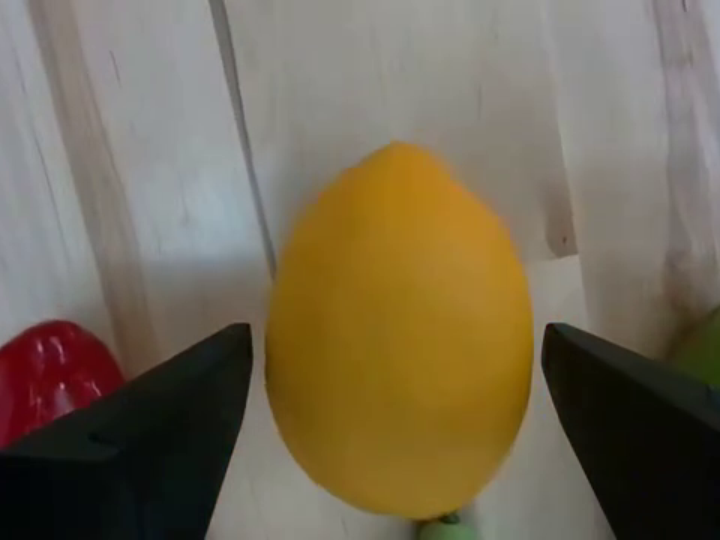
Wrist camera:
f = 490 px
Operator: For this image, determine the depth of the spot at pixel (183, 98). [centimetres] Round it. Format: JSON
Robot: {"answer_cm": 12}
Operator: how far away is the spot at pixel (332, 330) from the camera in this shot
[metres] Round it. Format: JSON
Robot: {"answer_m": 0.09}
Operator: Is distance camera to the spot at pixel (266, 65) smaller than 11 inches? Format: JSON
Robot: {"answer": true}
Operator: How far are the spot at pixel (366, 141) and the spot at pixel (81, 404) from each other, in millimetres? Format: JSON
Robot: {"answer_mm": 95}
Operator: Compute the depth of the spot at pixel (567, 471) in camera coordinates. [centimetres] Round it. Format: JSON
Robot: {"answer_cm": 15}
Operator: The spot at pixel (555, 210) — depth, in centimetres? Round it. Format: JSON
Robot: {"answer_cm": 14}
